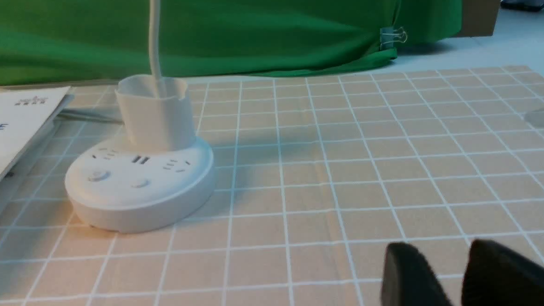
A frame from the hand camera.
distance from camera to point [371, 81]?
A) 599 millimeters
B) 937 millimeters
Answer: A
If I drew a straight line from the lamp at [138, 187] to the binder clip at [393, 35], how long would it be?
A) 256 millimeters
B) 439 millimeters
Answer: B
Guess how far point [54, 167] is from the lens.
A) 1579 millimeters
B) 1037 millimeters
C) 447 millimeters
D) 681 millimeters
Answer: C
What depth does the camera see the binder clip at [393, 35] at?
A) 619 millimeters
B) 4662 millimeters
C) 1214 millimeters
D) 2379 millimeters
Answer: A
Say the depth of the lamp at [138, 187].
A) 34 millimeters
B) 360 millimeters
C) 74 millimeters
D) 164 millimeters
Answer: B
Which is closer: point [77, 224], point [24, 104]?
A) point [24, 104]
B) point [77, 224]
Answer: B
Seen from the camera, which is farther off, point [122, 107] or point [515, 255]?
A) point [122, 107]
B) point [515, 255]
Answer: A
What depth would a depth sensor at the camera report for point [200, 227]?
A) 361 millimeters
B) 167 millimeters
C) 779 millimeters
D) 78 millimeters
Answer: A
